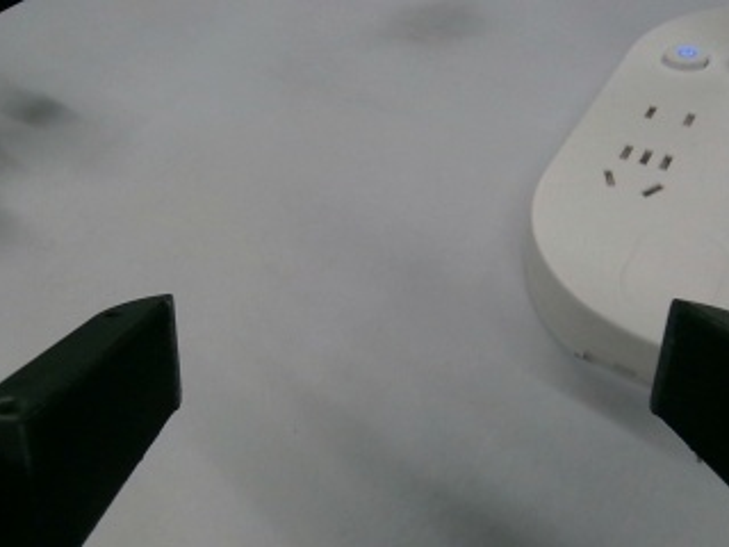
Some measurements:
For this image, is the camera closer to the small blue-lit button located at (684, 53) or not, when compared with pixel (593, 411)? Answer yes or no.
no
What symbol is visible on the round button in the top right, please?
A glowing blue power symbol
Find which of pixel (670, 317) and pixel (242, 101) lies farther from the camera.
pixel (242, 101)
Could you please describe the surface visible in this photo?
It is a plain, light grey surface with some soft shadows on it.
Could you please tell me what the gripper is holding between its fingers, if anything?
Nothing; the gripper is open.
